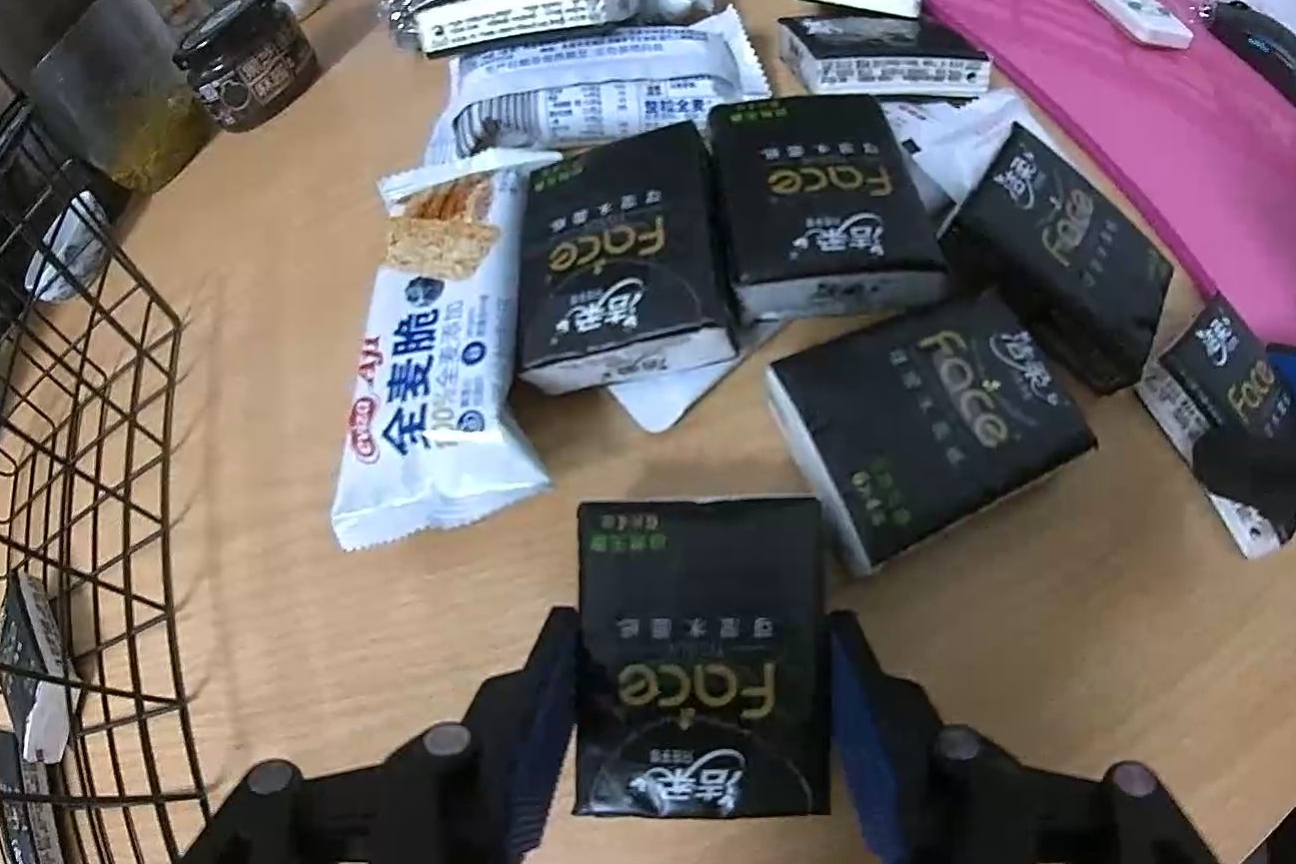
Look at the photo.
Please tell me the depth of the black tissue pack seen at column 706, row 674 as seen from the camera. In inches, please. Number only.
4.2

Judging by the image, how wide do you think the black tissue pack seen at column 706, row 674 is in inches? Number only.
1.8

